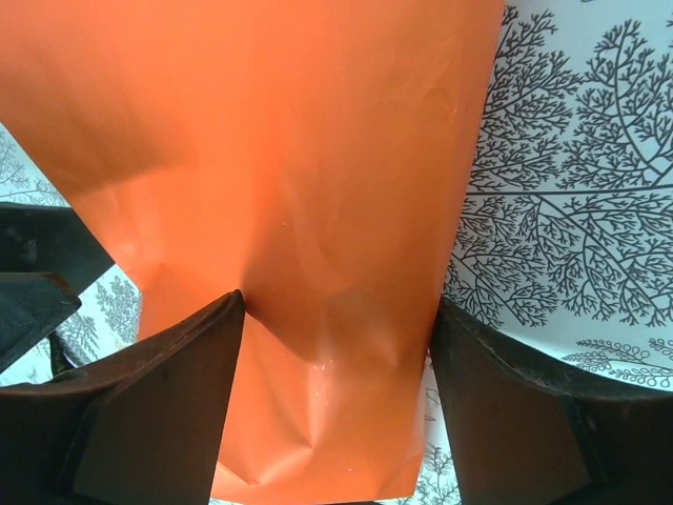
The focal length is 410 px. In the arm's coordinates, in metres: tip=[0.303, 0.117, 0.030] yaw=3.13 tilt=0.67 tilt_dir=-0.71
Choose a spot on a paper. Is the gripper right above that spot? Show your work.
Paper: at (314, 209)
Spot straight below the gripper: (333, 304)
Error right in the picture ≈ 0.007 m, after correcting for the viewing angle (in raw pixels, the point is left of the landing spot)
Error up in the picture ≈ 0.043 m
Picture right, in the arm's axes = (cos(yaw), sin(yaw)) = (cos(3.13), sin(3.13)) = (-1.000, 0.012)
Picture up, in the arm's axes = (-sin(yaw), cos(yaw)) = (-0.012, -1.000)
Move = error right · picture right + error up · picture up = 0.007 · (-1.000, 0.012) + 0.043 · (-0.012, -1.000) = (-0.008, -0.043) m
Target = tip + move = (0.303, 0.117) + (-0.008, -0.043) = (0.295, 0.074) m
Length of the move = √((-0.008)² + (-0.043)²) = 0.044 m
Lined up (within 0.02 m)? 0.044 ≥ 0.02, so no
